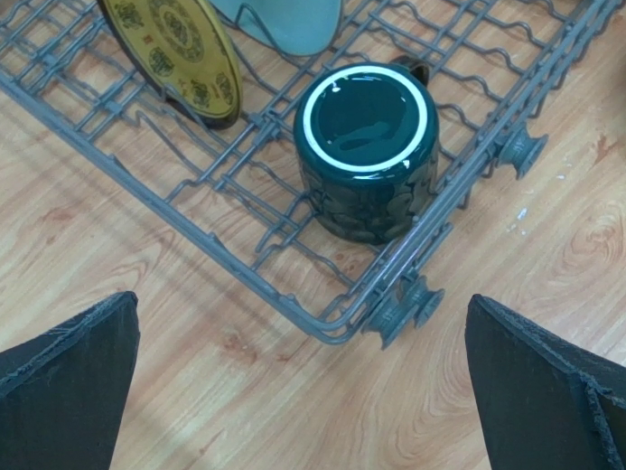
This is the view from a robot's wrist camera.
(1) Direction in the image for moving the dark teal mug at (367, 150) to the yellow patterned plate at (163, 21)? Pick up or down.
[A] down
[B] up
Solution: [B]
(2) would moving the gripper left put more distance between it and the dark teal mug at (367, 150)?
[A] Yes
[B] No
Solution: [A]
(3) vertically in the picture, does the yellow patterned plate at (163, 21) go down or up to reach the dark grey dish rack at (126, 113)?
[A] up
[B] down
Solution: [B]
